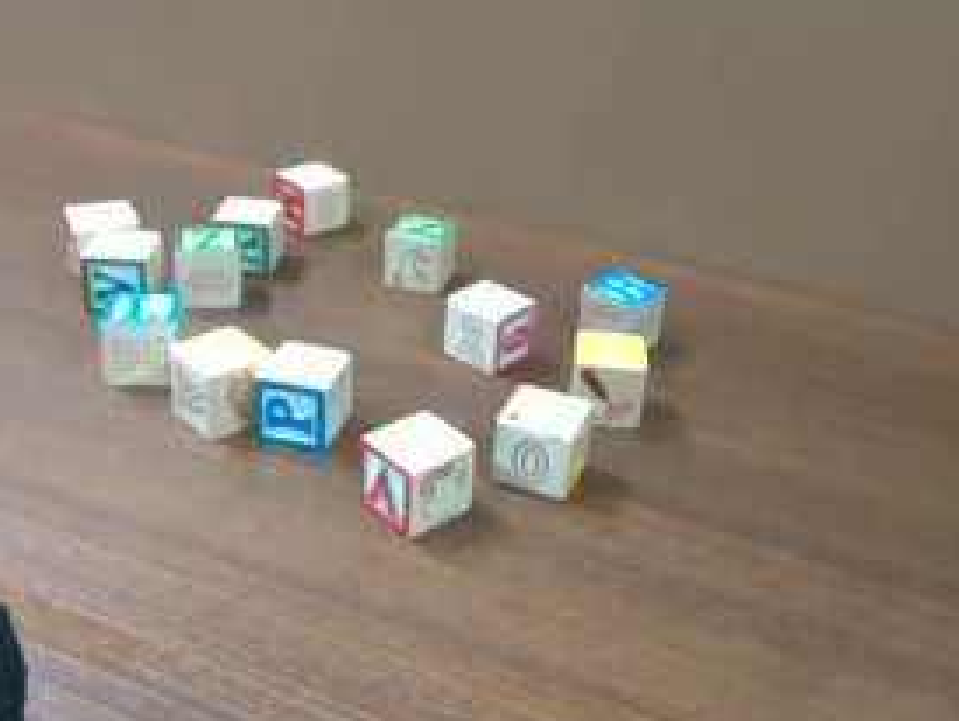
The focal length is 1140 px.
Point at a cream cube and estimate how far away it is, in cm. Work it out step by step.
Pixel: (540, 442)
Edges: (529, 492), (553, 393)
Apparent size = sqrt((553 - 529)^2 + (492 - 393)^2) = 102 px
Actual size ≈ 3.8 cm
Distance from the camera = focal length * actual size / apparent size = 1140 * 3.8 / 102 = 42.5 cm
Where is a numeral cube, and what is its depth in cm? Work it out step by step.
Pixel: (418, 481)
Edges: (420, 414), (420, 533)
Apparent size = 533 - 414 = 119 px
Actual size ≈ 4.2 cm
Distance from the camera = focal length * actual size / apparent size = 1140 * 4.2 / 119 = 40.2 cm
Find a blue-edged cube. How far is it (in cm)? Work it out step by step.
Pixel: (138, 313)
Edges: (141, 292), (141, 383)
Apparent size = 383 - 292 = 91 px
Actual size ≈ 3.8 cm
Distance from the camera = focal length * actual size / apparent size = 1140 * 3.8 / 91 = 47.6 cm
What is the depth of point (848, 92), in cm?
58.8
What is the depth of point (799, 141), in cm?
60.6
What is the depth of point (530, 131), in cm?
65.6
